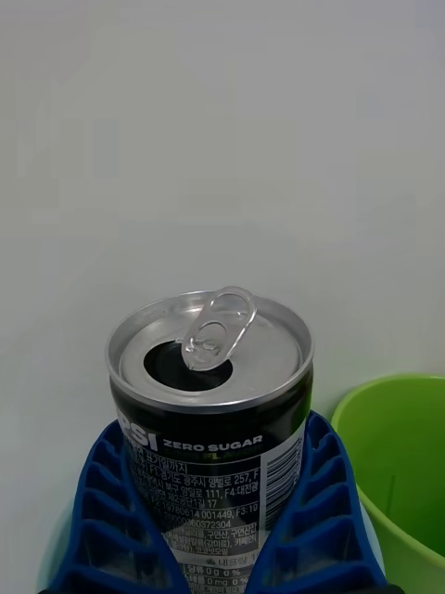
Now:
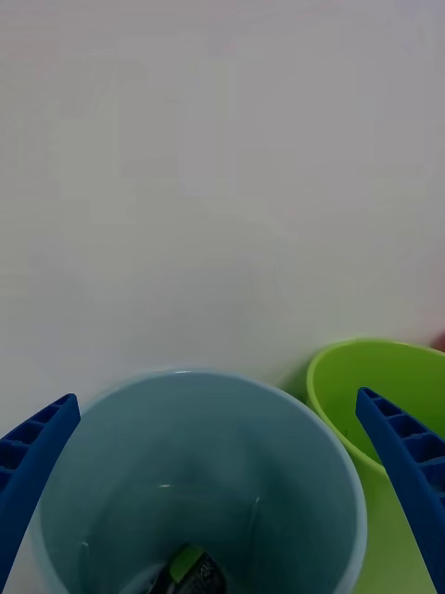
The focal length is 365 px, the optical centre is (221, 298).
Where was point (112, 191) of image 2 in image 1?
[108, 264]
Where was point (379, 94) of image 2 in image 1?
[375, 124]
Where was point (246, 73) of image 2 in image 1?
[224, 133]
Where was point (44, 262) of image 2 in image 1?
[52, 336]
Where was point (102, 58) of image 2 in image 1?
[82, 146]
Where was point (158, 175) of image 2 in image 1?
[150, 243]
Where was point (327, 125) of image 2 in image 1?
[321, 166]
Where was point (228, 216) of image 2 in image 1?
[227, 271]
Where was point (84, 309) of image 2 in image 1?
[96, 375]
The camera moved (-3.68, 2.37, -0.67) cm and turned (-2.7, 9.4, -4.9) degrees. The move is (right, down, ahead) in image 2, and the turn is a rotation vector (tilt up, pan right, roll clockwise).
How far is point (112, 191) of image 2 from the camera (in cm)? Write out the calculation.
Same point in image 1: (108, 264)
Lens distortion: small
Without the rotation = (108, 264) rotated by (2.7, -9.4, 4.9) degrees = (42, 231)
Shift in x = 42 − 112 = -70 px
Pixels from centre = 42 − 221 = -179 px
Depth = (focal length × move right − pixels from centre × move ahead) / shift = (365 × (-3.68) − (-179) × (-0.67)) / (-70) = (-1343.2 − 119.93) / (-70) = -1463.13 / (-70) = 20.9 cm
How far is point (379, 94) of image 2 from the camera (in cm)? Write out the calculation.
Same point in image 1: (375, 124)
Lens distortion: small
Without the rotation = (375, 124) rotated by (2.7, -9.4, 4.9) degrees = (325, 124)
Shift in x = 325 − 379 = -54 px
Pixels from centre = 325 − 221 = 104 px
Depth = (focal length × move right − pixels from centre × move ahead) / shift = (365 × (-3.68) − 104 × (-0.67)) / (-54) = (-1343.2 − (-69.68)) / (-54) = -1273.52 / (-54) = 23.6 cm
